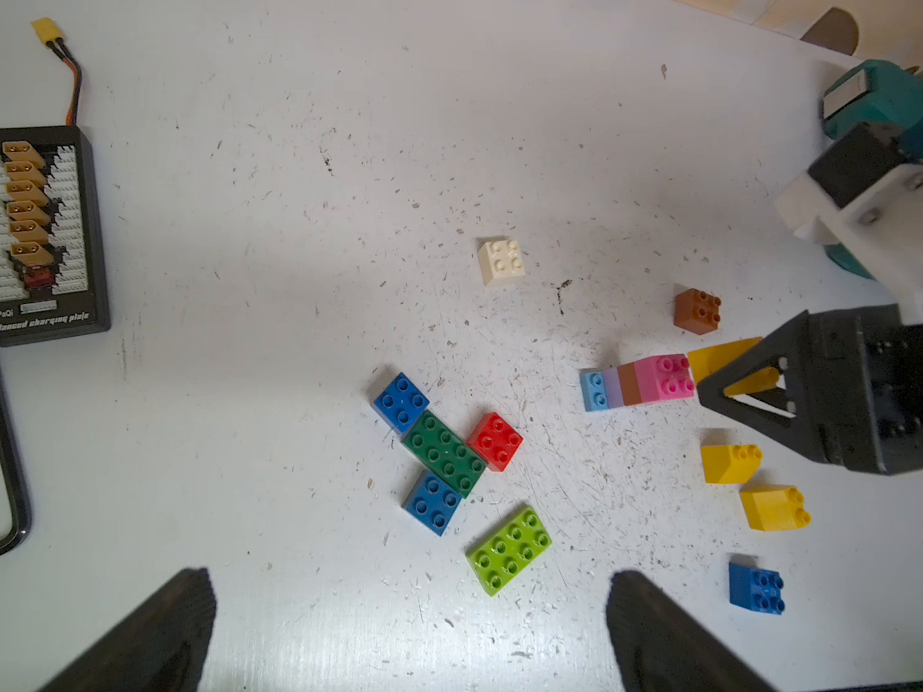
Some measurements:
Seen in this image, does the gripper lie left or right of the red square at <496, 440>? left
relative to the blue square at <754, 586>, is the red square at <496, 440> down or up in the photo up
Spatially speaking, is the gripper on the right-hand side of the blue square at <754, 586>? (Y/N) N.
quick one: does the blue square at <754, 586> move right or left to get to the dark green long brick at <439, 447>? left
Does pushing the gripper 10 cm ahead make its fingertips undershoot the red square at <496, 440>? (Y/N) Y.
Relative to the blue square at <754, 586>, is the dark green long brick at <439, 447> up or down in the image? up
